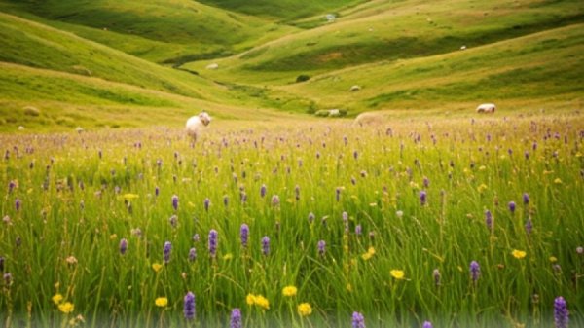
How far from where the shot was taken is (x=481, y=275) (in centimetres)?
257

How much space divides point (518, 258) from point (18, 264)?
3.35 metres

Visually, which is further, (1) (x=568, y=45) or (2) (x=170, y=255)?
(1) (x=568, y=45)

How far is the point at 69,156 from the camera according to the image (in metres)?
8.71

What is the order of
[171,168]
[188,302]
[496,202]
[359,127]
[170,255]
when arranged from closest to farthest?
[188,302]
[170,255]
[496,202]
[171,168]
[359,127]

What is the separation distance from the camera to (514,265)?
266 cm

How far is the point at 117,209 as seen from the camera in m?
3.95

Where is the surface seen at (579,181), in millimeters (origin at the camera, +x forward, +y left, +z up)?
(3842, -2681, -163)

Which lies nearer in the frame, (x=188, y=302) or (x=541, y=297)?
(x=188, y=302)

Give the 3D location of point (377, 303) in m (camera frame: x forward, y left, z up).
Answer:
(2.38, -0.49, -0.80)

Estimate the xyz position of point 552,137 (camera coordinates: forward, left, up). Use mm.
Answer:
(8016, -5064, 511)

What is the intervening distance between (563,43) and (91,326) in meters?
81.2

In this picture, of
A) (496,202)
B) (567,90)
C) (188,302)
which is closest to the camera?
(188,302)

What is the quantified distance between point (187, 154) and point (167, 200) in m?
4.59

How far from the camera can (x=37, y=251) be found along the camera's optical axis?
296 centimetres

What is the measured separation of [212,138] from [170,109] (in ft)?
128

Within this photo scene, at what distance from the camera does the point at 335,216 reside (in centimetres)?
381

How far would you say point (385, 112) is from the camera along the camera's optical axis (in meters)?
48.5

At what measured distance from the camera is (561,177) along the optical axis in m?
4.45

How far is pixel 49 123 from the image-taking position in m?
35.6

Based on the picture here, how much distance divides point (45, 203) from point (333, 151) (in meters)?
5.26

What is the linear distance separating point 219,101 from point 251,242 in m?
73.3

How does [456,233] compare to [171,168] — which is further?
[171,168]
